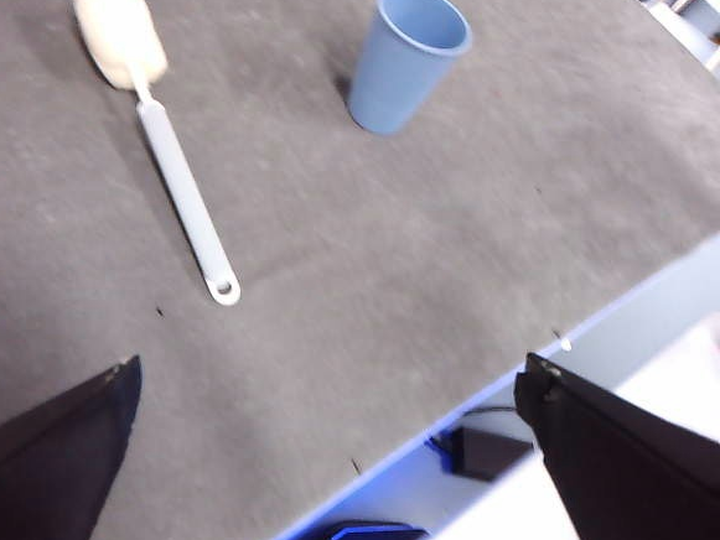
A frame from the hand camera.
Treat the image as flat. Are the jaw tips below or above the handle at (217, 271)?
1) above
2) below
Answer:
2)
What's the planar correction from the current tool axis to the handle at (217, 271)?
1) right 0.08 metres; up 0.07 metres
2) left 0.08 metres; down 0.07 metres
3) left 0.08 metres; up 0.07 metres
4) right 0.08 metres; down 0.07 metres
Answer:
2)
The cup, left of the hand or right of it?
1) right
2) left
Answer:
1)
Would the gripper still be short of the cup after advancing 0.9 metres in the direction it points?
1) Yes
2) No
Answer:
2)
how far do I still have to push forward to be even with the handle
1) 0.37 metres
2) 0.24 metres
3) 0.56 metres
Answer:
2)
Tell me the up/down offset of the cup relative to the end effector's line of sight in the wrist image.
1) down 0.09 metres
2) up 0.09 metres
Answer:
2)
